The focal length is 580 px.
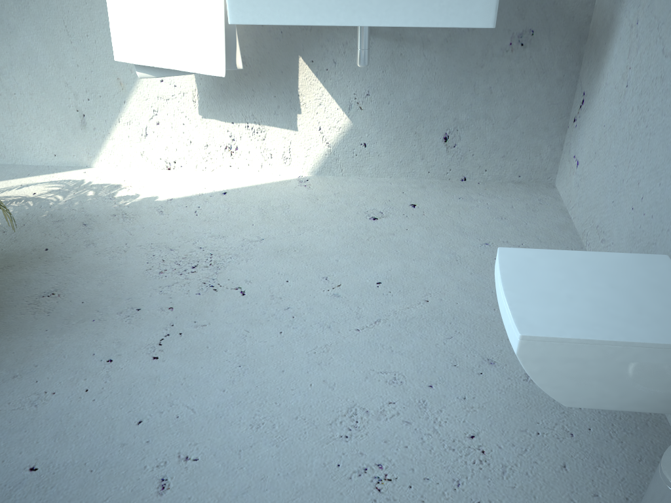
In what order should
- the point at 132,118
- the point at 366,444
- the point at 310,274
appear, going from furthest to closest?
the point at 132,118 > the point at 310,274 > the point at 366,444

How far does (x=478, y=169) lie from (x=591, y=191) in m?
0.52

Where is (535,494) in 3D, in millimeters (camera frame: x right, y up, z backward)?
(412, -500, -1197)

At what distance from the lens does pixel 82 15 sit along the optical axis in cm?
219

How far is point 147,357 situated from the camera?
154 cm

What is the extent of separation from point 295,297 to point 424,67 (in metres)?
1.03

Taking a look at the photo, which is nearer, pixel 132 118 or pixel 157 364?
pixel 157 364

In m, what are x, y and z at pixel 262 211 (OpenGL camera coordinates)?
(-0.28, 0.15, -2.20)

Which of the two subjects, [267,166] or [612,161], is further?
[267,166]

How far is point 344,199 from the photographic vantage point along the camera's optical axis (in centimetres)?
228

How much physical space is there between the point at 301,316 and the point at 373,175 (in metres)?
0.94

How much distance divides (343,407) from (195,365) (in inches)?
16.1

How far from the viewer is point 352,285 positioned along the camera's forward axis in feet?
5.91

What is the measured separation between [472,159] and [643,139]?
84 centimetres

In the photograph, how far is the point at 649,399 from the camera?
1.08 meters

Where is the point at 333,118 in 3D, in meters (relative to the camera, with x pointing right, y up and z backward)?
(-0.01, 0.53, -2.31)

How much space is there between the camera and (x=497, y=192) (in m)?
2.32

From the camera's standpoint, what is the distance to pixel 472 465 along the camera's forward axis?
4.12ft

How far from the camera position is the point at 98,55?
2267 millimetres

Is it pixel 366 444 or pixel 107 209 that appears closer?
pixel 366 444

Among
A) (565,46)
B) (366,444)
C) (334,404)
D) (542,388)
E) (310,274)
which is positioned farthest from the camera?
(565,46)

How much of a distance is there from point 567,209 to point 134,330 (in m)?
1.59

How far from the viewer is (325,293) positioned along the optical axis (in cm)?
177
